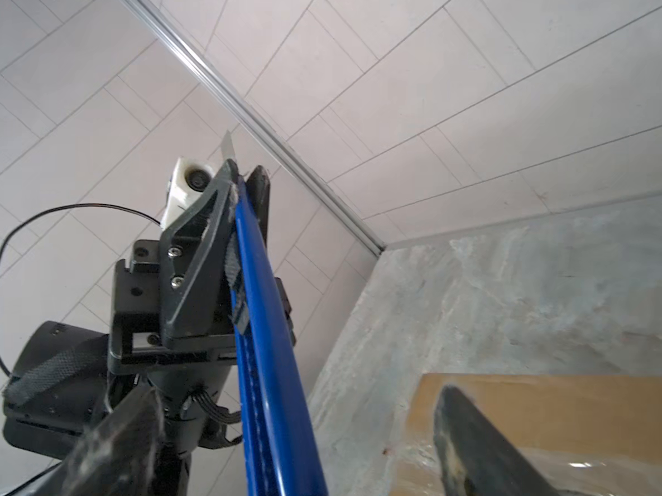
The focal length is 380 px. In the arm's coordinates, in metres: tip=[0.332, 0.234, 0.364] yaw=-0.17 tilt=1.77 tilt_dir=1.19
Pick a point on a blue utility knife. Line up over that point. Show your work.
Blue utility knife: pixel (264, 324)
Where the gripper would land: (295, 421)
Gap right in the picture ≈ 0.001 m
Gap up in the picture ≈ 0.029 m
Picture right, in the arm's axes = (cos(yaw), sin(yaw)) = (cos(-0.17), sin(-0.17)) = (0.986, -0.169)
Picture up, in the arm's axes = (-sin(yaw), cos(yaw)) = (0.169, 0.986)
Move = gap right · picture right + gap up · picture up = 0.001 · (0.986, -0.169) + 0.029 · (0.169, 0.986) = (0.006, 0.028) m
New position = tip + move = (0.332, 0.234) + (0.006, 0.028) = (0.338, 0.262) m
Distance to move = √(0.006² + 0.028²) = 0.029 m
Lined up already (within 0.02 m)? 0.029 ≥ 0.02, so no
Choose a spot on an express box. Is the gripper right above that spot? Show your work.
Express box: pixel (585, 417)
Where the gripper would land: (295, 421)
Gap right in the picture ≈ 0.057 m
Gap up in the picture ≈ 0.103 m
Picture right, in the arm's axes = (cos(yaw), sin(yaw)) = (cos(-0.17), sin(-0.17)) = (0.986, -0.169)
Picture up, in the arm's axes = (-sin(yaw), cos(yaw)) = (0.169, 0.986)
Move = gap right · picture right + gap up · picture up = 0.057 · (0.986, -0.169) + 0.103 · (0.169, 0.986) = (0.074, 0.092) m
New position = tip + move = (0.332, 0.234) + (0.074, 0.092) = (0.406, 0.326) m
Distance to move = √(0.074² + 0.092²) = 0.118 m
Lined up (within 0.02 m)? 0.118 ≥ 0.02, so no
